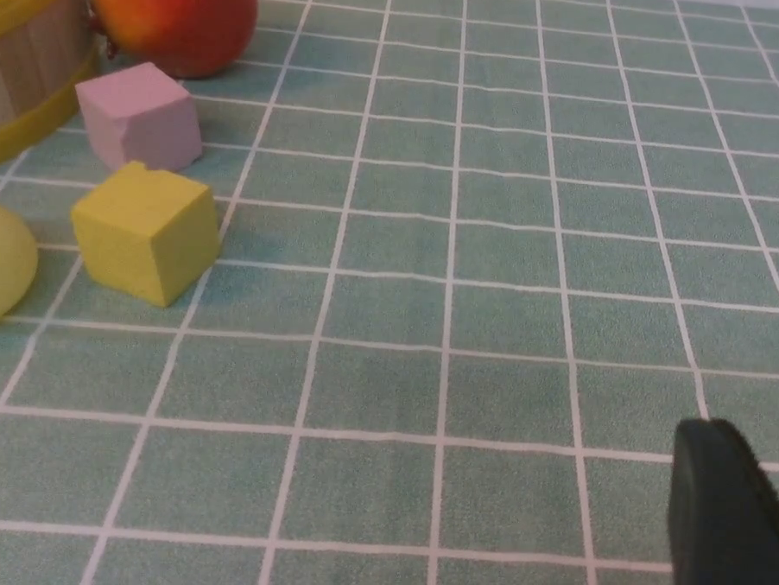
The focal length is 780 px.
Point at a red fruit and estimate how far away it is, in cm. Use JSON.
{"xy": [174, 9], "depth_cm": 36.7}
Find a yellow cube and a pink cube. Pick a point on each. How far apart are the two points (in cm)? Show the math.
Yellow cube: pixel (147, 216), depth ~ 28.0 cm
Pink cube: pixel (136, 104), depth ~ 33.1 cm
Offset in the image plane ~ 5.8 cm
Depth offset = 33.1 - 28.0 = 5.1 cm
Straight-line distance = sqrt(offset in the image plane**2 + depth offset**2) = sqrt(5.8**2 + 5.1**2) = 7.7 cm
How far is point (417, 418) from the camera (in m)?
0.271
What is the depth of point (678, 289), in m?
0.333
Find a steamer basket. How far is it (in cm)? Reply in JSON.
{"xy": [4, 52], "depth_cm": 32.9}
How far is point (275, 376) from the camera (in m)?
0.278
